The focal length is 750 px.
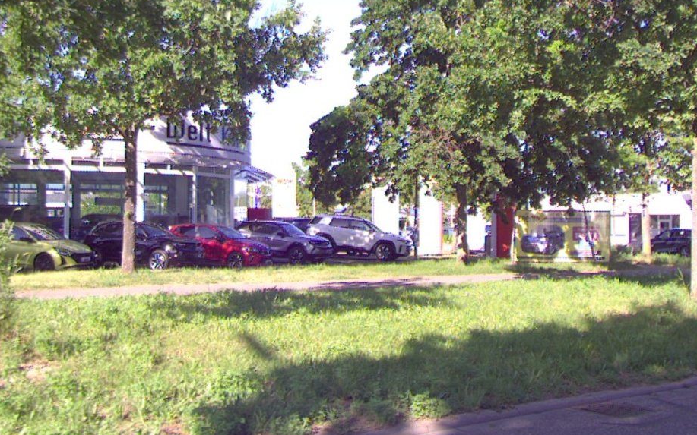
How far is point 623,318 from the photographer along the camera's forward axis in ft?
39.0

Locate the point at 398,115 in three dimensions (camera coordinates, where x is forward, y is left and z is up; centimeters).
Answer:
(2231, -145, 291)

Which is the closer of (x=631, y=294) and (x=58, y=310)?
(x=58, y=310)

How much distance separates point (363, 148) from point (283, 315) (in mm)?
13115

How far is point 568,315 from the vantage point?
11.5m

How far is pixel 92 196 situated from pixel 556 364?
148ft

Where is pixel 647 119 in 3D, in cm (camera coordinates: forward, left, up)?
(1321, -505, 160)

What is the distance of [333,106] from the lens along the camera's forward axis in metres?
22.7

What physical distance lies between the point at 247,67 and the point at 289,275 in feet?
16.8

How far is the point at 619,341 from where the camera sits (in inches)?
355

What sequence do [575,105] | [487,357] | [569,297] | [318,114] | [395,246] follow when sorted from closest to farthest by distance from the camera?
[487,357]
[569,297]
[575,105]
[318,114]
[395,246]

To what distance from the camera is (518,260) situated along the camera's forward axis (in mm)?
25081

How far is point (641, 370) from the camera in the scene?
26.0 ft

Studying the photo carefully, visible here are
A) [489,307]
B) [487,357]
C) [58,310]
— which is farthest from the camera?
[489,307]

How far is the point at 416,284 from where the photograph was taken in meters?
16.6

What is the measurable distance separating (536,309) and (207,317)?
5588 millimetres

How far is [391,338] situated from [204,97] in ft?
34.9

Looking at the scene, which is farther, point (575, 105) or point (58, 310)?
point (575, 105)

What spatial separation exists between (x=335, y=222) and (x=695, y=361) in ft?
80.5

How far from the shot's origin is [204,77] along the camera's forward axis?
16.7 metres

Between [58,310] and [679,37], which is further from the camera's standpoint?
[679,37]

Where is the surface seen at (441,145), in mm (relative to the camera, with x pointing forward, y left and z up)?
(22991, -2773, 2105)

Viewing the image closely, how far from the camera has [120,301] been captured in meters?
11.7
